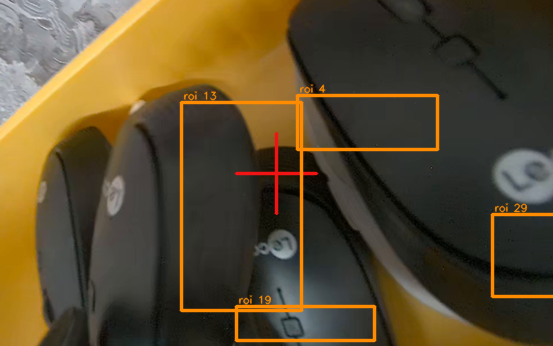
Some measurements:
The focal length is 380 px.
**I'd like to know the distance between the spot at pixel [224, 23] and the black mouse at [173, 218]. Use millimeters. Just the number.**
96

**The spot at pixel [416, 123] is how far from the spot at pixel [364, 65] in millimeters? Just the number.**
18

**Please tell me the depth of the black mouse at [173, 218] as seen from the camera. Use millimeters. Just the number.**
82

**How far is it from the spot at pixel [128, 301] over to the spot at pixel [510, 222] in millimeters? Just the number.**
79

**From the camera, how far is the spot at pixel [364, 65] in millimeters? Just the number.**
105

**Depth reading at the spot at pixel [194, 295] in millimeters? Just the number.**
83

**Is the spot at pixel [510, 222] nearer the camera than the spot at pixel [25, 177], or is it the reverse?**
spot at pixel [510, 222]

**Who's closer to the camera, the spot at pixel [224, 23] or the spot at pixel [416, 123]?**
spot at pixel [416, 123]

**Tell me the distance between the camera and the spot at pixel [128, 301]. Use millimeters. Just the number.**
84

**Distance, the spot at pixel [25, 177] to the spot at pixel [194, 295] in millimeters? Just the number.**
146

